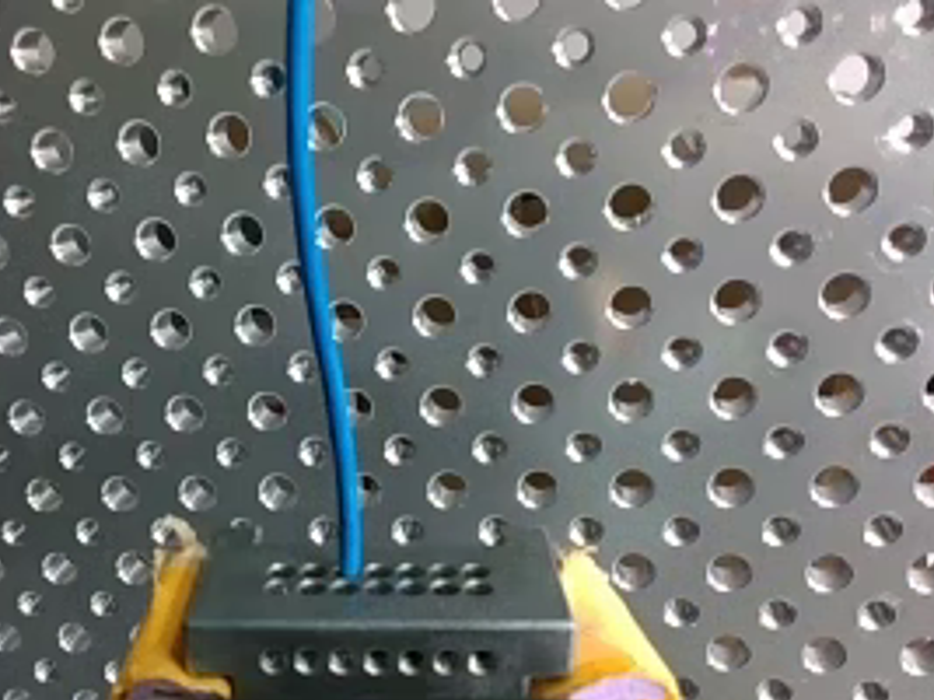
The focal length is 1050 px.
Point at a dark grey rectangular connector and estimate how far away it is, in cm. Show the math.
Position in the image: (453, 621)
Endpoints: (190, 616), (568, 616)
Apparent size = 568 - 190 = 378 px
True size ~ 4.0 cm
Depth = focal length * true size / apparent size = 1050 * 4.0 / 378 = 11.1 cm
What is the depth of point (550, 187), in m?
0.209
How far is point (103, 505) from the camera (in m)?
0.256
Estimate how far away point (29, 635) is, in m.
0.274
